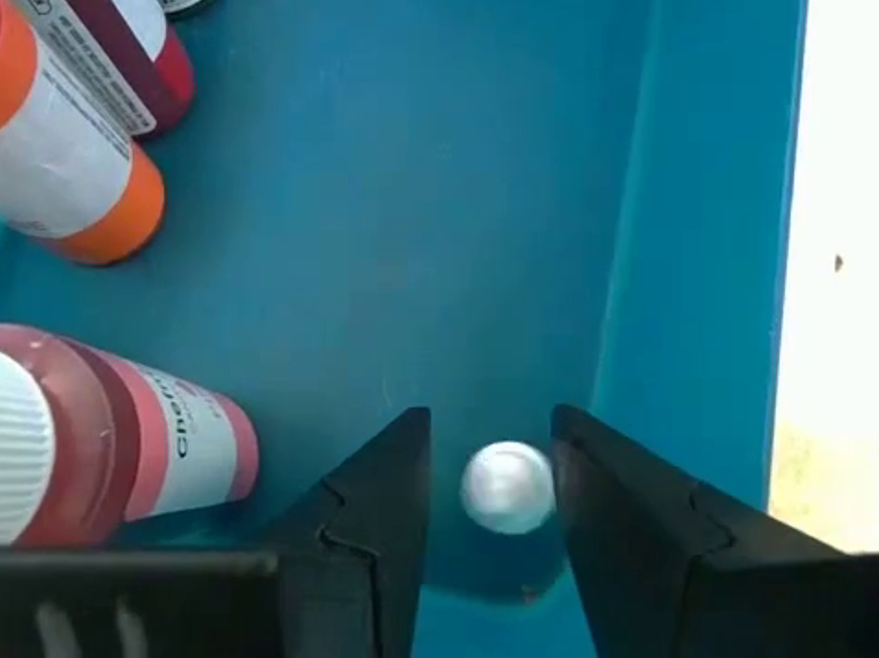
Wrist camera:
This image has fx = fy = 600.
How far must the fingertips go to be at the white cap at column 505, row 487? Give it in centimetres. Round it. About 1 centimetre straight-line.
